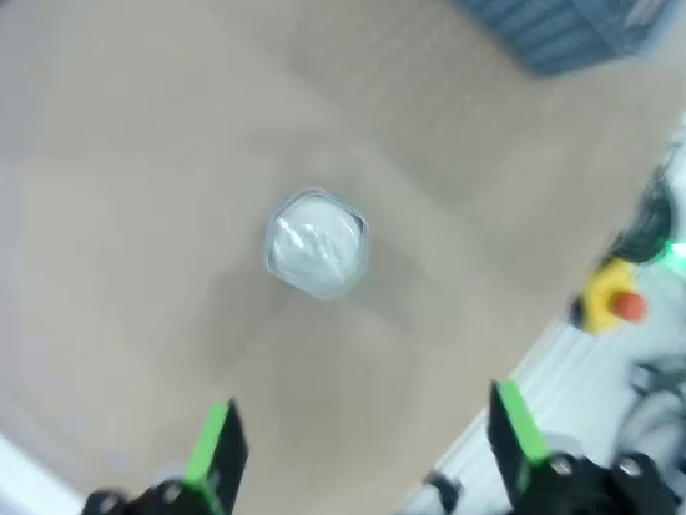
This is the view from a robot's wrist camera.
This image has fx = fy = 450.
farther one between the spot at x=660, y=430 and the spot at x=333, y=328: spot at x=660, y=430
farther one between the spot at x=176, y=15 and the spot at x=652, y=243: spot at x=652, y=243
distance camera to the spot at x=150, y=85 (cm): 32.0
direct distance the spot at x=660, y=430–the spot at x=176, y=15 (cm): 88.4
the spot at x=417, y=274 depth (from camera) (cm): 36.7
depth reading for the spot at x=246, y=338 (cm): 35.4
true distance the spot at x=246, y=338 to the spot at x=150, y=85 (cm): 21.9
